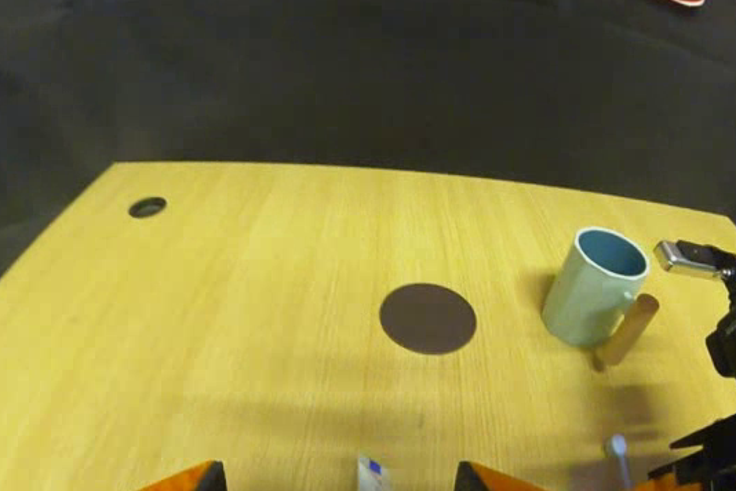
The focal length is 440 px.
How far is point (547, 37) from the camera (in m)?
0.459
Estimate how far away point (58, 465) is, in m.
0.280
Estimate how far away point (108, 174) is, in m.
0.667
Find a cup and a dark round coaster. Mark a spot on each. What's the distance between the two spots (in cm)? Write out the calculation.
Cup: pixel (604, 272), depth ≈ 33.2 cm
Dark round coaster: pixel (426, 313), depth ≈ 43.1 cm
Difference in the image plane ≈ 14.9 cm
Depth difference = 43.1 - 33.2 = 9.9 cm
Distance = sqrt(difference in the image plane^2 + depth difference^2) = sqrt(14.9^2 + 9.9^2) = 17.9 cm
